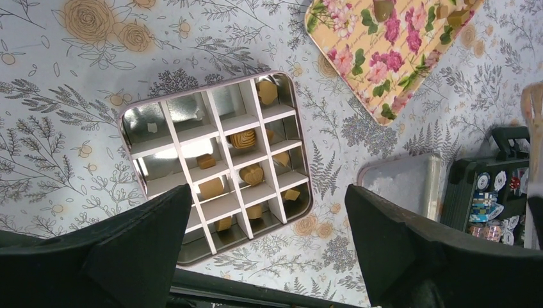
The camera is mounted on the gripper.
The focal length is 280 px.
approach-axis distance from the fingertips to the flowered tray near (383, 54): 29.3 centimetres
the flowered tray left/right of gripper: Right
